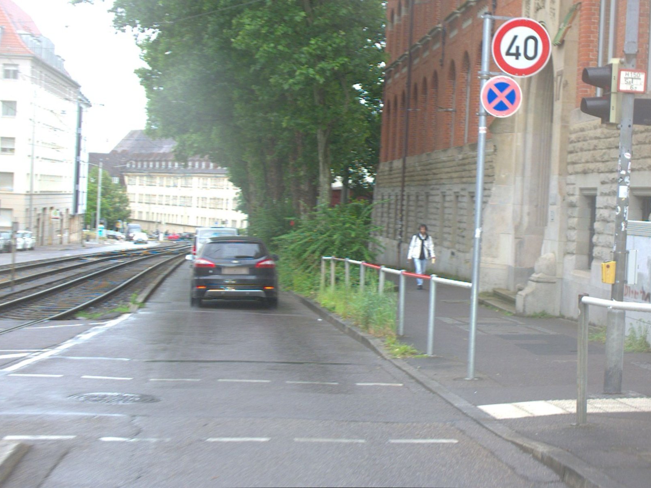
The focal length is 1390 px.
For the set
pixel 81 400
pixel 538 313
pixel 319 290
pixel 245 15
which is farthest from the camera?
pixel 245 15

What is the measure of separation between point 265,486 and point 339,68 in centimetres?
2910

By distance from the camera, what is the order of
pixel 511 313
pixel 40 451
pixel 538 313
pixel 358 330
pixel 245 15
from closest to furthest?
pixel 40 451 → pixel 358 330 → pixel 538 313 → pixel 511 313 → pixel 245 15

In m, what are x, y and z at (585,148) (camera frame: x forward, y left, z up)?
(23.70, -4.42, 1.61)

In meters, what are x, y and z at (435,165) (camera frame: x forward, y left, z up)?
(50.11, -3.98, 2.80)

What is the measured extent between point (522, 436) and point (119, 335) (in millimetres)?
10380

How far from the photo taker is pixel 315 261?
120 feet

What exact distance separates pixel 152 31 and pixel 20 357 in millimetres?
36283

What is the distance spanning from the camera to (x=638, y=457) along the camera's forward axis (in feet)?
28.2

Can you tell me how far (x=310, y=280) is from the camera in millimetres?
33881

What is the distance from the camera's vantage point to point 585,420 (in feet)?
34.8

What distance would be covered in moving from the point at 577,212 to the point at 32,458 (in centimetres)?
1658

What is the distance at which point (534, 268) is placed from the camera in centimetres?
2774

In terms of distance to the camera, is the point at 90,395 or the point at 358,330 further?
the point at 358,330

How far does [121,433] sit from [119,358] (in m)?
5.94

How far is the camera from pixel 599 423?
1056 cm

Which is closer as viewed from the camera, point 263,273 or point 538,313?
point 538,313

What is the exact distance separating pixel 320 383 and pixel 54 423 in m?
4.09

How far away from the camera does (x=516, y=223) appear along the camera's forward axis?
28389mm

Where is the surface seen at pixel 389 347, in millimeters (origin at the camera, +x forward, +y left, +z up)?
(18249, -832, -1341)

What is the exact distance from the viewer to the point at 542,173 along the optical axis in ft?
90.8

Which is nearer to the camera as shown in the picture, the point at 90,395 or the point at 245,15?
the point at 90,395

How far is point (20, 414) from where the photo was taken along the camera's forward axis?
11.1 meters
